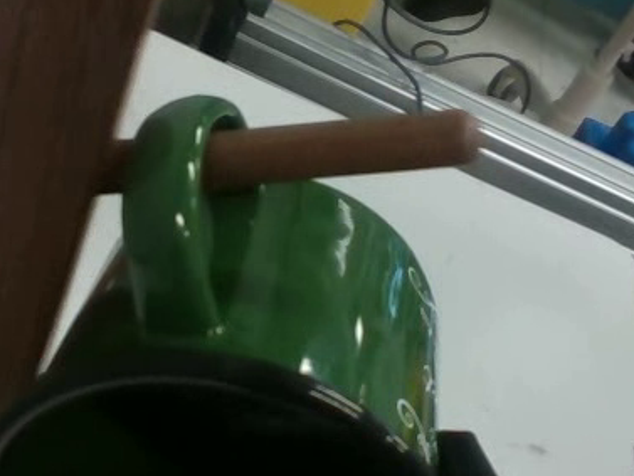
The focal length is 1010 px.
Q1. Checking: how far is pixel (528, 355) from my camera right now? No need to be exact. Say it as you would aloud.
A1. six hundred seventeen millimetres

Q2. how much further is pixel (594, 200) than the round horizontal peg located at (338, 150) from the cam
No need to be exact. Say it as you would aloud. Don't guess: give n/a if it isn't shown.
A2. seven hundred twelve millimetres

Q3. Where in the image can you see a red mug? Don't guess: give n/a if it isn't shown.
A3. n/a

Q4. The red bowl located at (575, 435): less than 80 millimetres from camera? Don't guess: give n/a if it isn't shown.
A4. n/a

